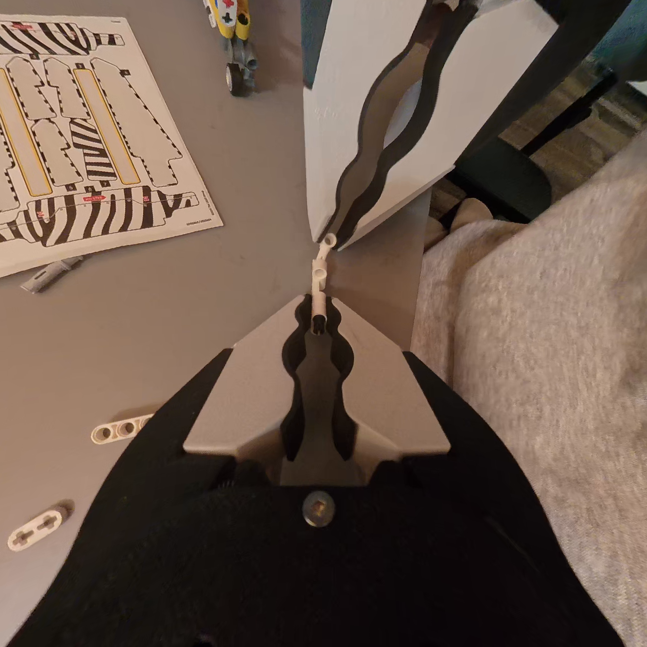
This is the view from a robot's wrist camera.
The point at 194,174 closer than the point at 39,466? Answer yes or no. no
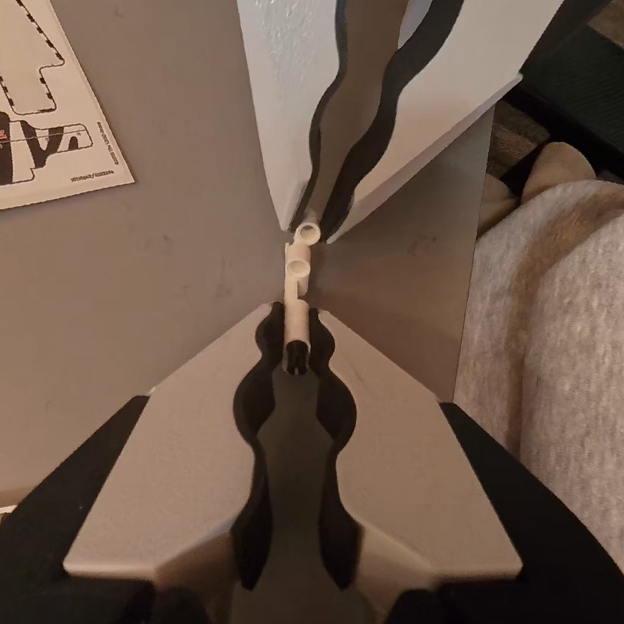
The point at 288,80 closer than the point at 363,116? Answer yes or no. yes
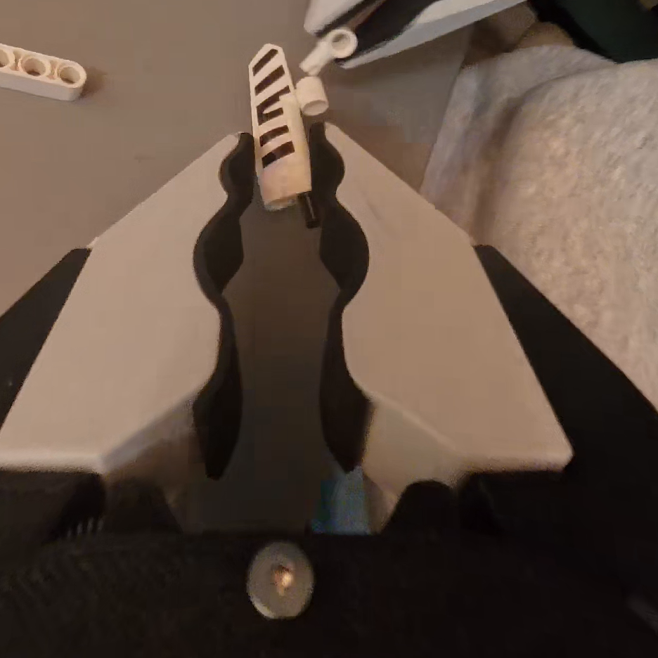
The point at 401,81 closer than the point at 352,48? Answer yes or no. no
